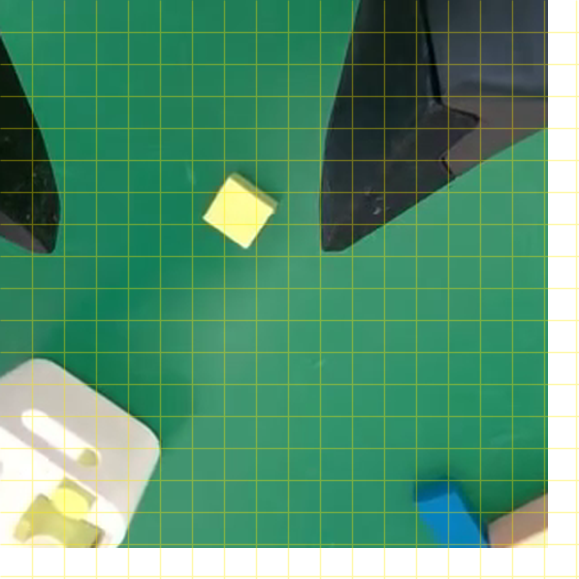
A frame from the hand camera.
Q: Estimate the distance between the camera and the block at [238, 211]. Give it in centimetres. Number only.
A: 32.5
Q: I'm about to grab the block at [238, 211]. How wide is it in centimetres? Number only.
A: 3.2
